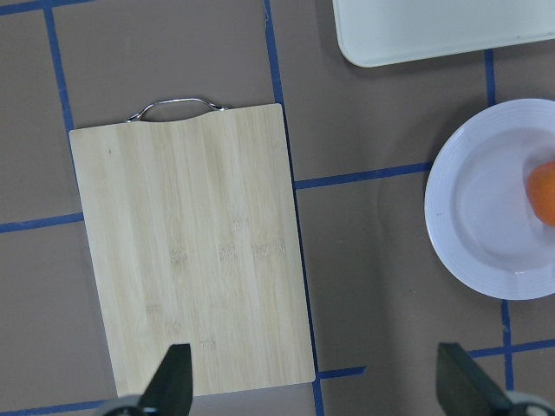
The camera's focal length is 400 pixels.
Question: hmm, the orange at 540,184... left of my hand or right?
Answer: For the orange at 540,184, it's right.

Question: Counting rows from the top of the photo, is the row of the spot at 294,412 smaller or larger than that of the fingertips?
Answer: The row number is larger for the spot at 294,412.

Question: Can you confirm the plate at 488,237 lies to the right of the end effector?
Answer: yes

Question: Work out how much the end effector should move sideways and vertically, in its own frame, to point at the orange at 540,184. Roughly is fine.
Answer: Shift 26 centimetres right and 5 centimetres up.

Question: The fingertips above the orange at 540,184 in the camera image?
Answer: No.

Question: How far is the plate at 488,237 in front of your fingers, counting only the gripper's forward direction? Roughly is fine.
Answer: It's 31 centimetres.

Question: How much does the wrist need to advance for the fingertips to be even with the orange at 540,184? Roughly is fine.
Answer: Roughly 27 centimetres.

